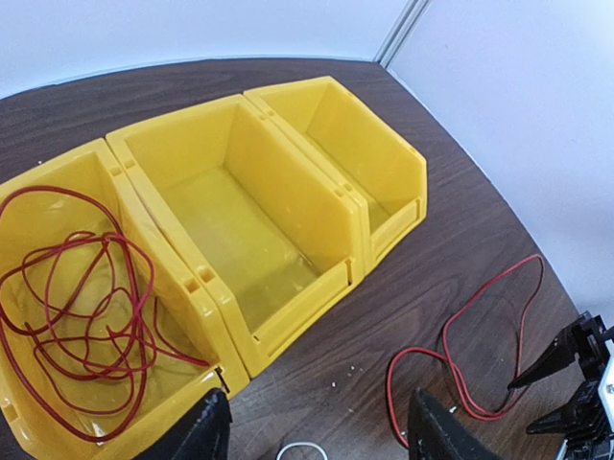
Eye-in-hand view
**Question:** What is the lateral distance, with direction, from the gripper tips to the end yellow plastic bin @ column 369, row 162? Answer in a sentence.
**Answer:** To be in line with the end yellow plastic bin @ column 369, row 162, the fingertips should slide 54 mm to the right.

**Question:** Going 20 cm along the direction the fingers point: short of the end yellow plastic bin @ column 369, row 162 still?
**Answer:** Yes.

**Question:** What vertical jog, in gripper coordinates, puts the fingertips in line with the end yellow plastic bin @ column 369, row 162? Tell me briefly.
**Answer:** It's 24 mm up in the gripper's frame.

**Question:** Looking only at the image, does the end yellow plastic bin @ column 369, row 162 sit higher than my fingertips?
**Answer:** Yes.

